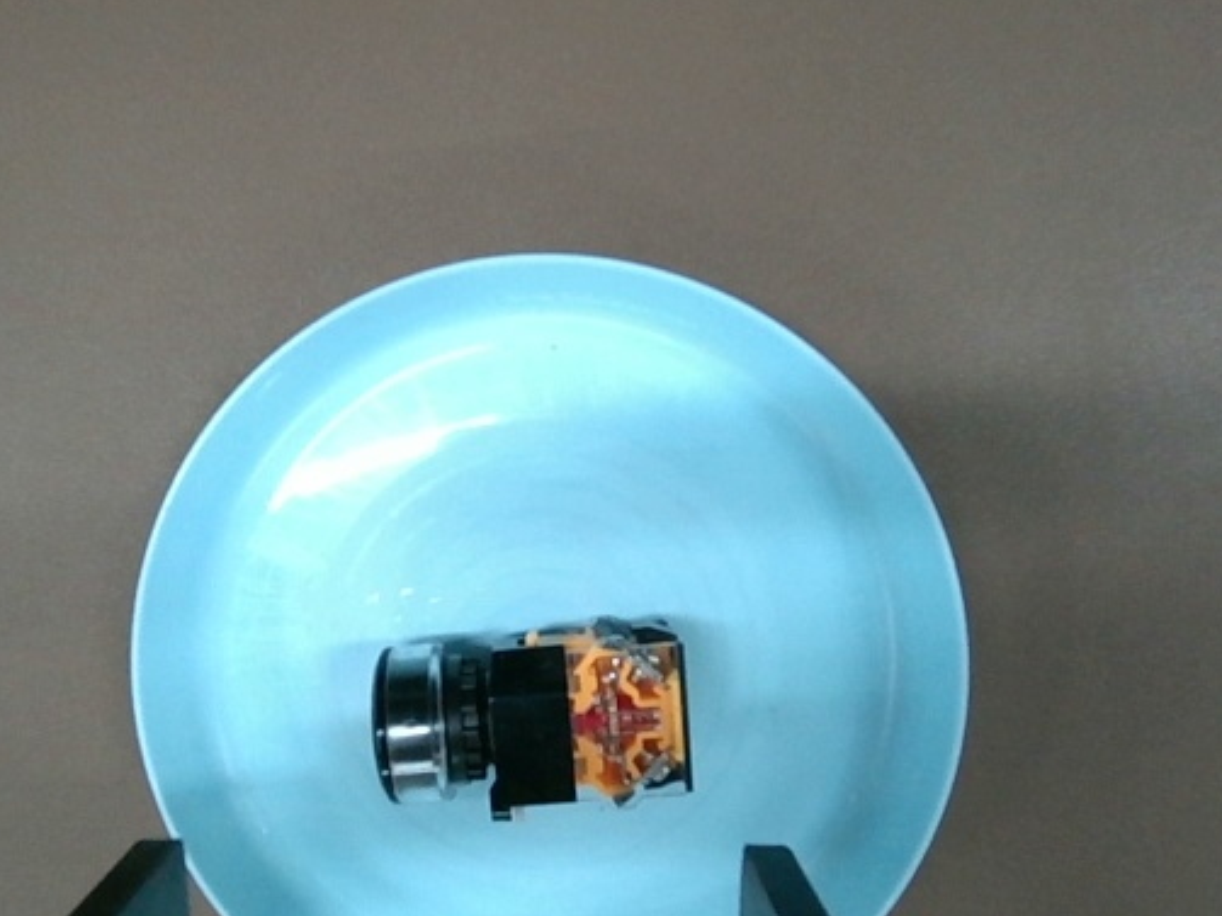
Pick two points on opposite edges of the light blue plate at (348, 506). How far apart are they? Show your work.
Real size ≈ 18.6 cm
Opposite edges: (216, 910), (881, 415)
Size in pixels = √((881 - 216)² + (910 - 415)²) = 829 px
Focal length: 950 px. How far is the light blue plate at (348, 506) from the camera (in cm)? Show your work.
Depth = focal length · real size / size in pixels = 950 · 18.6 / 829 = 21.3 cm
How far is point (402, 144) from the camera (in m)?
0.218
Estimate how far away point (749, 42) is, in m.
0.211
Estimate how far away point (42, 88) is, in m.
0.222
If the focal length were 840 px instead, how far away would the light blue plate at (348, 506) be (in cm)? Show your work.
Depth = focal length · real size / size in pixels = 840 · 18.6 / 829 = 18.8 cm
